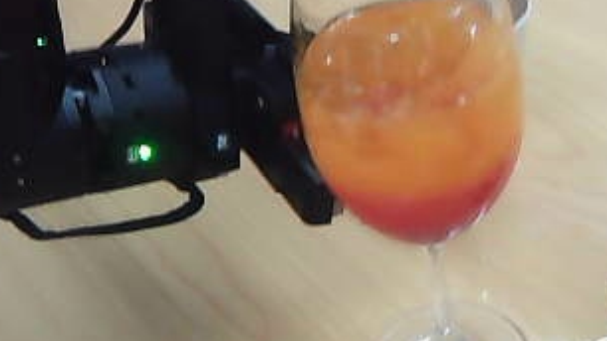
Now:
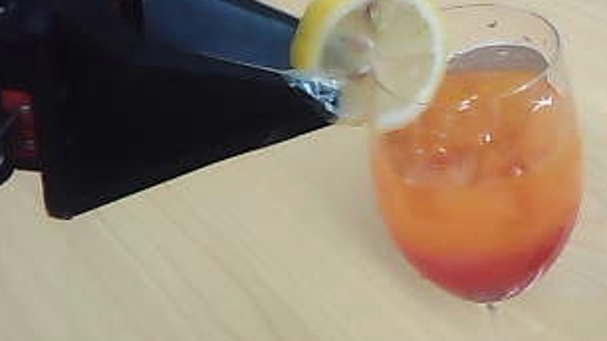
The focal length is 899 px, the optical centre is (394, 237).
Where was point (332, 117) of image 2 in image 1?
moved
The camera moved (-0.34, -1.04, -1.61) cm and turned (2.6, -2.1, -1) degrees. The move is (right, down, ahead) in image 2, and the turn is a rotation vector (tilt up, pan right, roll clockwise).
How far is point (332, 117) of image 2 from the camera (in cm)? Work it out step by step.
Match in image 1: it moved, so can't triangulate
Estimated depth ≈ 26.5 cm
